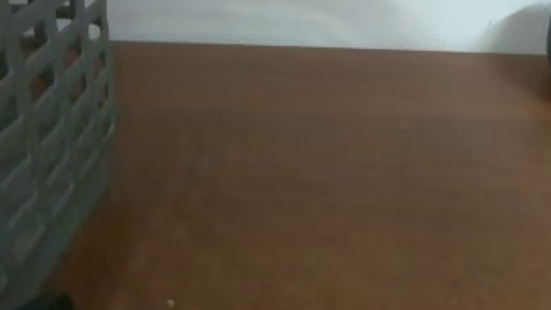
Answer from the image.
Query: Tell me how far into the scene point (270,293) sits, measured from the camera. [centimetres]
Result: 31.9
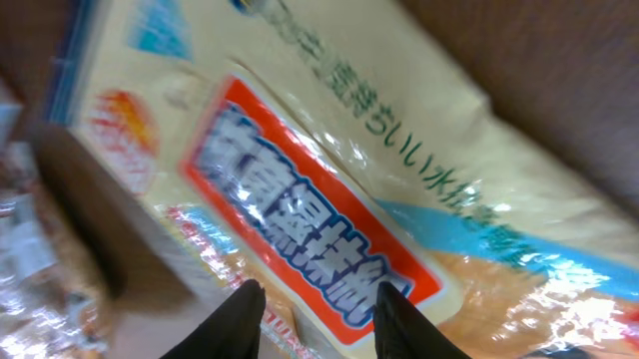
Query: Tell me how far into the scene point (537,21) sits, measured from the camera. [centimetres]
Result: 8.7
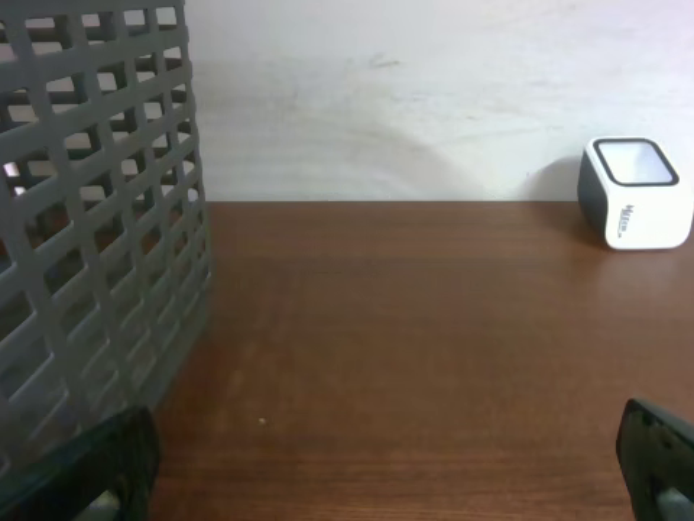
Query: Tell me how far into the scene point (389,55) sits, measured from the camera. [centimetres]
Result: 54.2
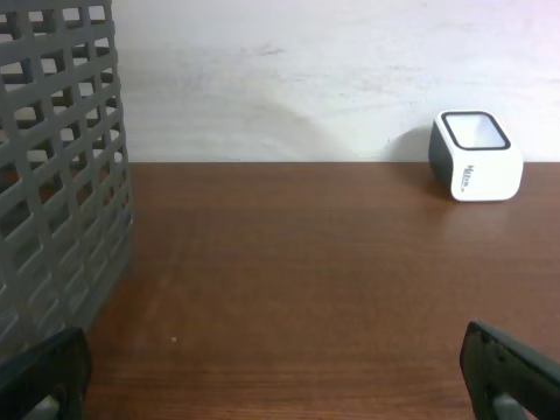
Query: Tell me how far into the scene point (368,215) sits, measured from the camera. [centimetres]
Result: 46.7
